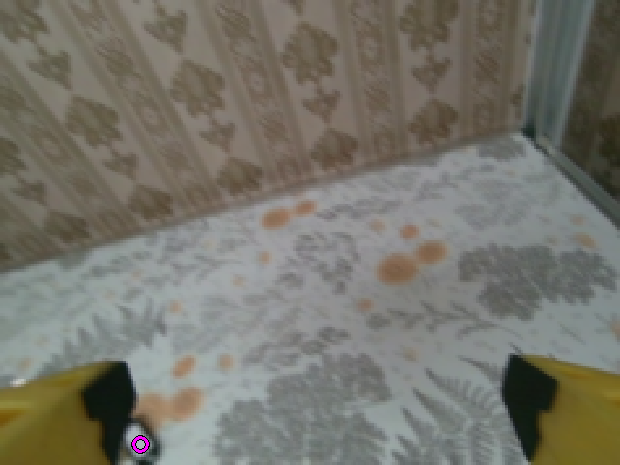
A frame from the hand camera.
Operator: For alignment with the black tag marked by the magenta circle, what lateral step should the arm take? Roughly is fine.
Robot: 152 millimetres left
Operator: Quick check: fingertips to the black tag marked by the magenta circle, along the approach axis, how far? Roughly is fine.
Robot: 152 millimetres
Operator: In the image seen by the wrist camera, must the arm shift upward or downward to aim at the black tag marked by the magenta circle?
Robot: down
